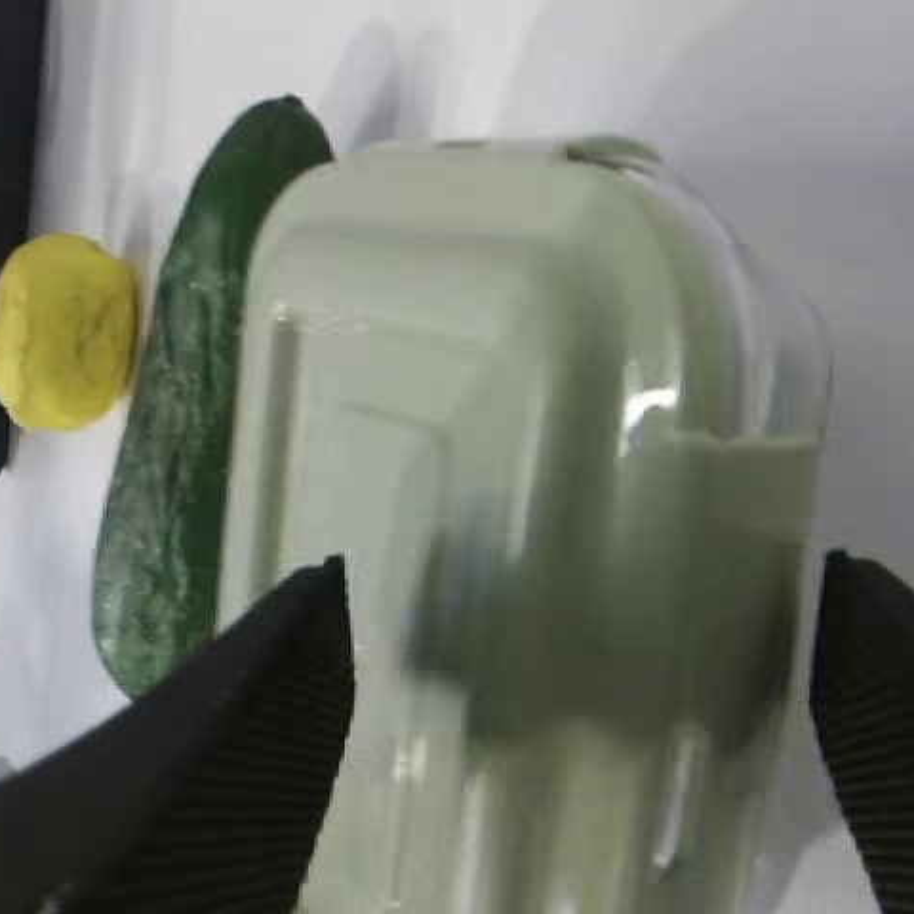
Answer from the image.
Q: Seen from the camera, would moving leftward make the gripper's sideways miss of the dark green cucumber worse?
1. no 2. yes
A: 1. no
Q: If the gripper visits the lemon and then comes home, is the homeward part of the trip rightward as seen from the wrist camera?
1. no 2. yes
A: 2. yes
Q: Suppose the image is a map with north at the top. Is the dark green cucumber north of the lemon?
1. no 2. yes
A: 1. no
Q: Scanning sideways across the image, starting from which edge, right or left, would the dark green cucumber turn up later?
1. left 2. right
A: 2. right
